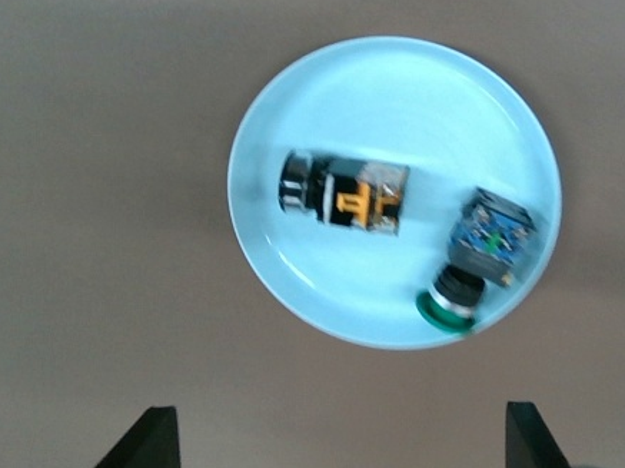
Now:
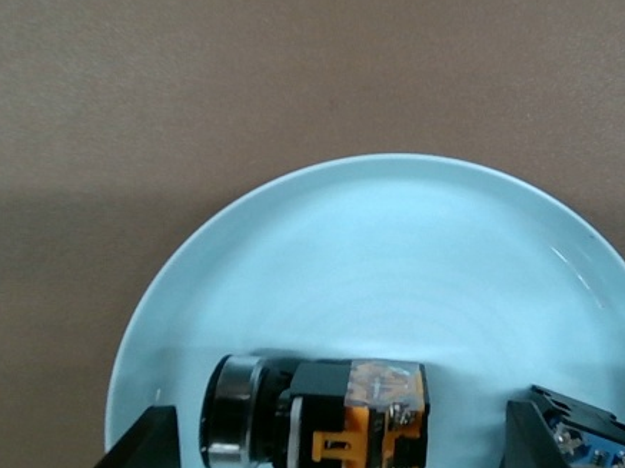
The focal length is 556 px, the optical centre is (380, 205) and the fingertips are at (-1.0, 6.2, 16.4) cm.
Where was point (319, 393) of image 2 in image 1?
[342, 174]
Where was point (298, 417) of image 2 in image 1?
[330, 186]
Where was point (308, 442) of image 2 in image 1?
[335, 199]
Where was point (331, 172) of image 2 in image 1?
[358, 45]
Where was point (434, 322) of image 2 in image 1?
[418, 142]
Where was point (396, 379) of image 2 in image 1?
[391, 173]
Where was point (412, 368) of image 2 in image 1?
[401, 168]
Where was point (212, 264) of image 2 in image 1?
[286, 96]
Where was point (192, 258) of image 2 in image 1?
[273, 94]
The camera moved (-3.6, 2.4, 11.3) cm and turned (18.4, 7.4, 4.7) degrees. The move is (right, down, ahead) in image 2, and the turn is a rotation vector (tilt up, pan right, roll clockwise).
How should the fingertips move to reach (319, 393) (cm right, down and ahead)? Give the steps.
Match in image 1: (342, 174)
Lens distortion: small
With the camera's turn undone = (342, 174) rotated by (-18.4, -7.4, -4.7) degrees = (271, 364)
Disparity in x = 271 - 319 = -48 px
Pixels from centre = 271 - 380 = -109 px
Depth = (focal length * move right - pixels from centre * move ahead) / disparity = (556 * (-3.6) - (-109) * 11.3) / (-48) = (-2001.6 - (-1231.7)) / (-48) = -769.9 / (-48) = 16.0 cm
Right of the camera = (x - centre x) * depth / focal length = (319 - 380) * 16.0 / 556 = -1.8 cm
Down from the camera = (y - centre y) * depth / focal length = (393 - 205) * 16.0 / 556 = 5.4 cm
From the fingertips = (right, down, depth) - fingertips = (-1.8, 5.4, 16.0) - (-1.0, 6.2, 16.4) = (-0.8, -0.8, -0.4) cm
Between the fingers? yes
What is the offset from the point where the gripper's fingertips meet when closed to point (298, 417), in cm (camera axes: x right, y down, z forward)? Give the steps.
Match in image 1: (330, 186)
Lens distortion: small
With the camera's turn undone = (330, 186) rotated by (-18.4, -7.4, -4.7) degrees = (258, 378)
Disparity in x = 258 - 298 = -40 px
Pixels from centre = 258 - 380 = -122 px
Depth = (focal length * move right - pixels from centre * move ahead) / disparity = (556 * (-3.6) - (-122) * 11.3) / (-40) = (-2001.6 - (-1378.6)) / (-40) = -623 / (-40) = 15.6 cm
Right of the camera = (x - centre x) * depth / focal length = (298 - 380) * 15.6 / 556 = -2.3 cm
Down from the camera = (y - centre y) * depth / focal length = (417 - 205) * 15.6 / 556 = 5.9 cm
From the fingertips = (right, down, depth) - fingertips = (-2.3, 5.9, 15.6) - (-1.0, 6.2, 16.4) = (-1.3, -0.3, -0.8) cm
Between the fingers? yes
